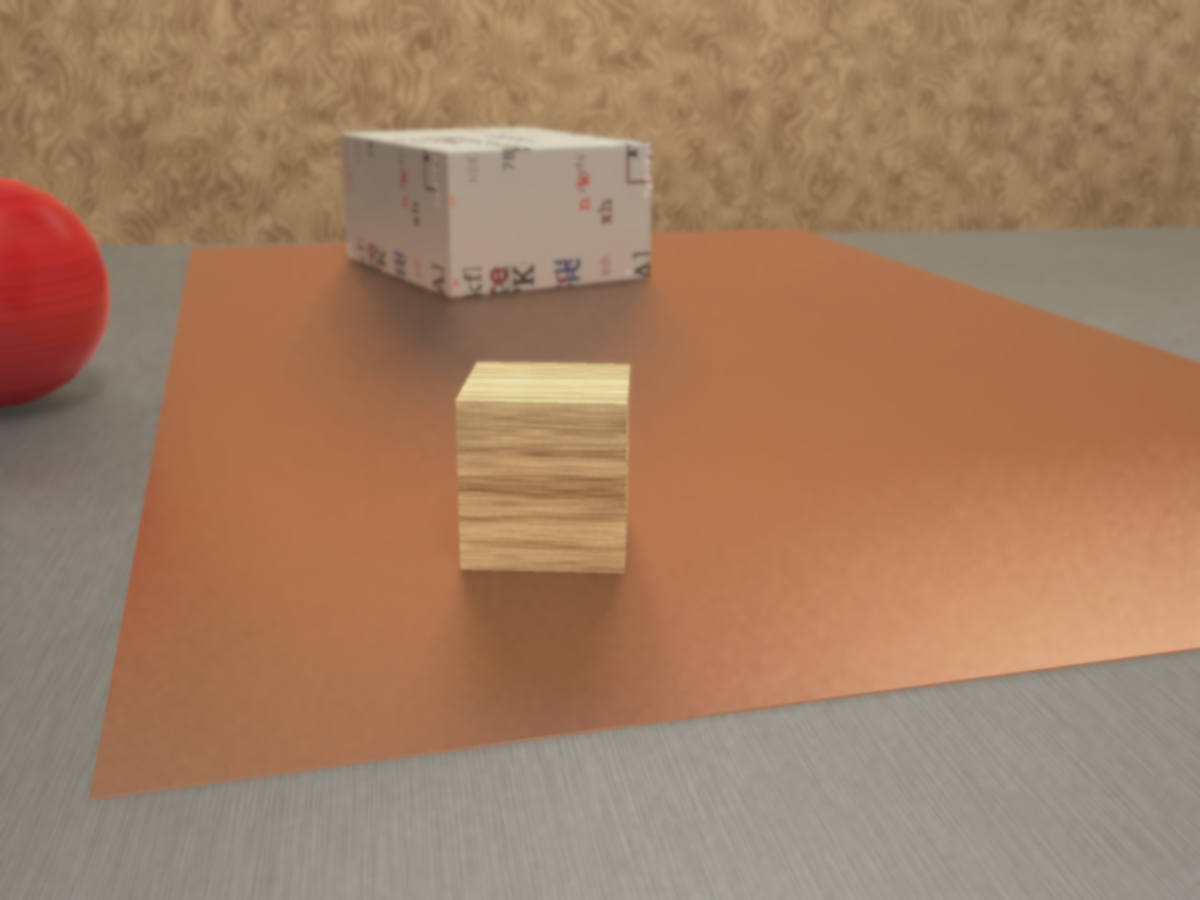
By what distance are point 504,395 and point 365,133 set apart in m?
0.360

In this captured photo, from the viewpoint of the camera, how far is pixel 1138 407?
0.351 meters

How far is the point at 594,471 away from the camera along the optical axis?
0.763 ft

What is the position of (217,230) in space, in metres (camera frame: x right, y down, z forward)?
(-0.232, -0.133, 0.774)

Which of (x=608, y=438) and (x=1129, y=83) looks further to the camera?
(x=1129, y=83)

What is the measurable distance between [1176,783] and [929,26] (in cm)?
72.0

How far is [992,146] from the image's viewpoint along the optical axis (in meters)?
0.838

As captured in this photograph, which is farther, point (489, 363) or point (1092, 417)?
point (1092, 417)

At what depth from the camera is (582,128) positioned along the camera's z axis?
79.1 centimetres

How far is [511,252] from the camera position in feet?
1.634

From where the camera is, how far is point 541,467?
0.233 m

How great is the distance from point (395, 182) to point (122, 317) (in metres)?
0.124

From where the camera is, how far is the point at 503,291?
0.501m

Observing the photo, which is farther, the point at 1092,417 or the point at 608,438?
the point at 1092,417

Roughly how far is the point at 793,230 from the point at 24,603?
51.5 centimetres

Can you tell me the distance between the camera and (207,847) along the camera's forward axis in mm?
158

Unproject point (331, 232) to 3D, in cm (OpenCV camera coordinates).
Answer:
(-16.5, -13.4, 78.5)
